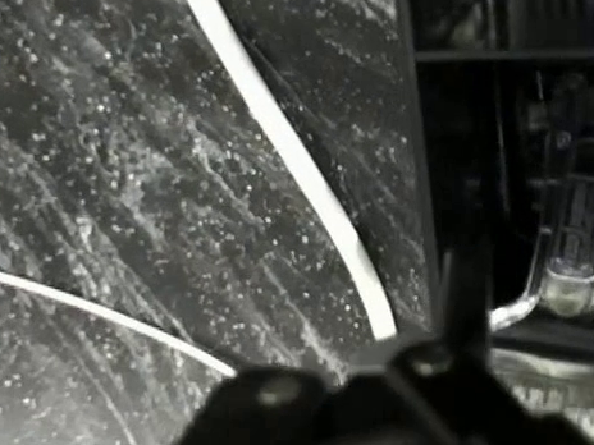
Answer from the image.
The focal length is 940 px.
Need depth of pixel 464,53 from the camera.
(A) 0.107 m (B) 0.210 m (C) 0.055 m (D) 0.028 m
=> B
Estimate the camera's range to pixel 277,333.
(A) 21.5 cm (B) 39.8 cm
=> B
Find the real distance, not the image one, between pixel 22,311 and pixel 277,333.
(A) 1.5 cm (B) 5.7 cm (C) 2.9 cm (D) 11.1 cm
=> D
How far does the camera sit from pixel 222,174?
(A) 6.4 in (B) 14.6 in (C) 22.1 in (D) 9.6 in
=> B
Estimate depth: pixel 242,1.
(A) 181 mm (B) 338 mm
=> B
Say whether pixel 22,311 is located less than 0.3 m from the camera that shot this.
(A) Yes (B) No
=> B
